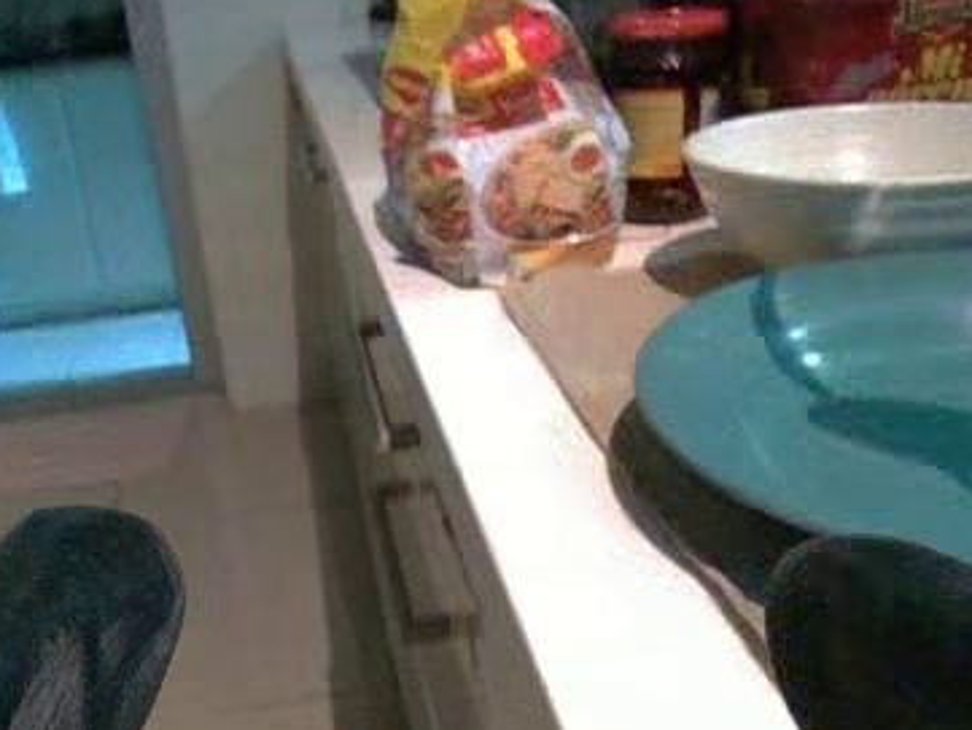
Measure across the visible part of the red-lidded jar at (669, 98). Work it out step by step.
Real span: about 10.5 cm
Opposite edges: (669, 9), (669, 222)
Span in pixels = 222 - 9 = 213 px
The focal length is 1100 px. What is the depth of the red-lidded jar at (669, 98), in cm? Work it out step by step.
Depth = focal length * real span / span in pixels = 1100 * 10.5 / 213 = 54.2 cm
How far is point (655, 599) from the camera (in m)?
0.282
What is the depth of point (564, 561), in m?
0.302
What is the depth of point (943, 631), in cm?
7.9
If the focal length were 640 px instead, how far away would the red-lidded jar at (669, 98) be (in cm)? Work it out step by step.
Depth = focal length * real span / span in pixels = 640 * 10.5 / 213 = 31.5 cm
